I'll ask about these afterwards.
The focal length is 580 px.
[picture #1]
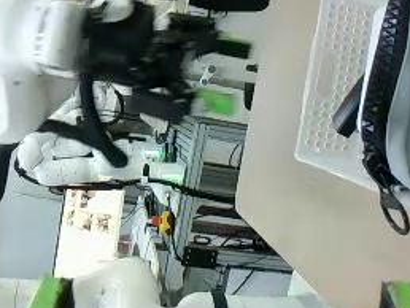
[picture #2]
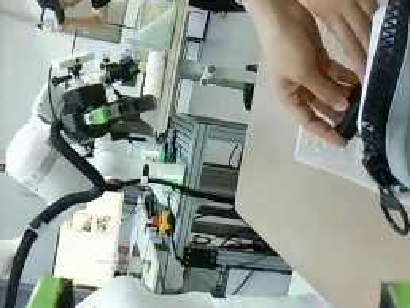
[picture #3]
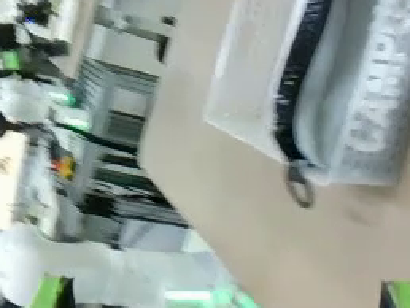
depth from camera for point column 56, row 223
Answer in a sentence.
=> I'd estimate 2.54 metres.
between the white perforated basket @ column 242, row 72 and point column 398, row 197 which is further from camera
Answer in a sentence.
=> The white perforated basket @ column 242, row 72 sits farther back.
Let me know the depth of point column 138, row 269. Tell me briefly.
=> Approximately 0.99 metres.
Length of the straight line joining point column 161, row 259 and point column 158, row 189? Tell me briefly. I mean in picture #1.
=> Looks like 0.33 metres.
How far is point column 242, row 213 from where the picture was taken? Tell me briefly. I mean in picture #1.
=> Estimated at 1.11 metres.
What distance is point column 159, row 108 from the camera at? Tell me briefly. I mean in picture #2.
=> 2.49 metres or so.
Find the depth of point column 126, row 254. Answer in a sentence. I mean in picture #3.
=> The depth is 1.00 metres.
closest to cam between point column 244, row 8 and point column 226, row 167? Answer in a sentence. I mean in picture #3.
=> It's point column 244, row 8.
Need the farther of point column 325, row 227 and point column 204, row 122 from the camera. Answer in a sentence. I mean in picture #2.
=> Point column 204, row 122 is more distant.
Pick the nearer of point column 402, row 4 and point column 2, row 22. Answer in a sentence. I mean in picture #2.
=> Point column 402, row 4 is closer.
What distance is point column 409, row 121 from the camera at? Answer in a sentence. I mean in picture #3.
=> I'd say 0.46 metres.
